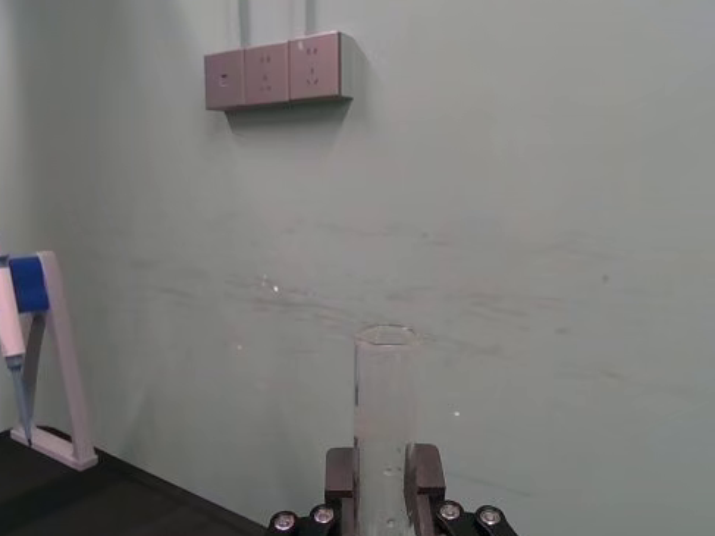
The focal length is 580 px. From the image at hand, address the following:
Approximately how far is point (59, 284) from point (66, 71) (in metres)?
0.660

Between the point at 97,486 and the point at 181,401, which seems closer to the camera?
the point at 97,486

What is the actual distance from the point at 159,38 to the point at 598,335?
0.876m

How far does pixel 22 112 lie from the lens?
1295 mm

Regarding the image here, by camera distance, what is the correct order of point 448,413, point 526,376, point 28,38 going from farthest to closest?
point 28,38 > point 448,413 > point 526,376

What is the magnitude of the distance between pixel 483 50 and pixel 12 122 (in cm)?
114.1

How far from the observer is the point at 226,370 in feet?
3.389

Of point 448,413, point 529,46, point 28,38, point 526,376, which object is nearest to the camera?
point 529,46

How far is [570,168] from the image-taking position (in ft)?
2.230

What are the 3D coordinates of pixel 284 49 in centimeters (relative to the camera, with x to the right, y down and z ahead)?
(-10.7, -31.9, 83.5)

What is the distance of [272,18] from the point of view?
0.885m

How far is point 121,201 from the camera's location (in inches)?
44.79

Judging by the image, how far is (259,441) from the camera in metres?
1.012

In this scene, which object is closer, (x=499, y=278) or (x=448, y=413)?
(x=499, y=278)

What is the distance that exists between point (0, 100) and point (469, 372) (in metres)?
1.262

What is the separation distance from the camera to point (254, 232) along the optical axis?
957mm

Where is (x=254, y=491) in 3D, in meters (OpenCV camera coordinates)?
(-0.184, 0.400, 1.036)

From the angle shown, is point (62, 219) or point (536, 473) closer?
point (536, 473)

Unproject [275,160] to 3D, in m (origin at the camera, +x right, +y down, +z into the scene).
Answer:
(-0.131, -0.171, 0.916)

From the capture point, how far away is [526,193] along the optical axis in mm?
711

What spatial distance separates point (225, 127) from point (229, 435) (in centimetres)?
54.9

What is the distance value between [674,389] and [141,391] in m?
0.962

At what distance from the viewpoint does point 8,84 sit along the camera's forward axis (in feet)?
4.318
